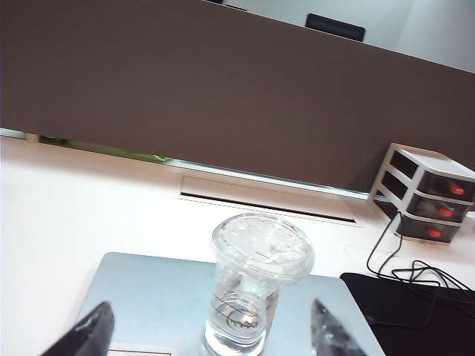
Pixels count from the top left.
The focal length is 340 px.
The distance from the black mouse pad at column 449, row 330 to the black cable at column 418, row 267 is 15.3 cm.
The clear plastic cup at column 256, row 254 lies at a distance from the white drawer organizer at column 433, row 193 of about 52.2 cm.
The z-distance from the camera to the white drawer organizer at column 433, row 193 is 65.6 cm.
